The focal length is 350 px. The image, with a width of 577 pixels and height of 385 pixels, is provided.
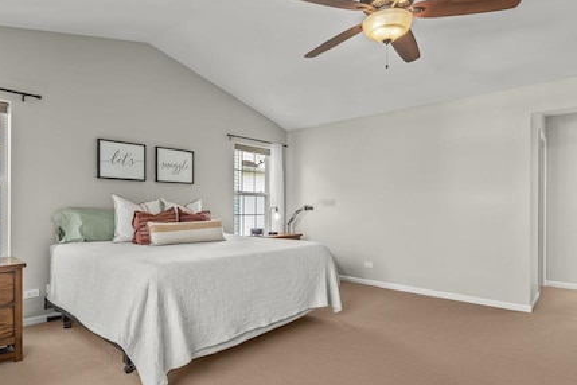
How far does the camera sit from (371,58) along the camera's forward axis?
12.2ft

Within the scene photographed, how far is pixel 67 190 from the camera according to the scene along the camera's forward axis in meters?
3.52

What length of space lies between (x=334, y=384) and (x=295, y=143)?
13.9 feet

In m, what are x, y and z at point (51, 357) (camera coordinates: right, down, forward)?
(-1.74, 1.21, 2.53)

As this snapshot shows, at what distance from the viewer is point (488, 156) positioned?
3983 millimetres

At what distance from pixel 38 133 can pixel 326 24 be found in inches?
115

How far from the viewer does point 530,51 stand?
3.26 m

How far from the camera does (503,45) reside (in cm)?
323

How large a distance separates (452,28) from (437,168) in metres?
1.75

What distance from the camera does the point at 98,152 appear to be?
3728 millimetres

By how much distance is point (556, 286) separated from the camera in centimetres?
487

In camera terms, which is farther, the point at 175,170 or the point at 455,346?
the point at 175,170

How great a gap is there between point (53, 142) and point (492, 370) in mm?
4222

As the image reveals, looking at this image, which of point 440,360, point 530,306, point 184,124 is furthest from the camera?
point 184,124

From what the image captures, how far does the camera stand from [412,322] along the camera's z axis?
337cm

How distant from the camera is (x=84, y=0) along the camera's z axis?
2.87 m

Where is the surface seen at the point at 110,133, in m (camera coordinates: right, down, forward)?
(-1.95, -0.64, 3.84)

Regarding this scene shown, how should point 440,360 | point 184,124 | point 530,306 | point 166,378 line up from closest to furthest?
point 166,378 → point 440,360 → point 530,306 → point 184,124

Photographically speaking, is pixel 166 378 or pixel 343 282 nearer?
pixel 166 378

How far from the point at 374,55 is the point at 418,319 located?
2.73 m

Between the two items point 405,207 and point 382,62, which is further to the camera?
point 405,207

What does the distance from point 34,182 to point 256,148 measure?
2966 millimetres

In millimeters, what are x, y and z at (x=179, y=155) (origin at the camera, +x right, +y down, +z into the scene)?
(-1377, -461, 4413)
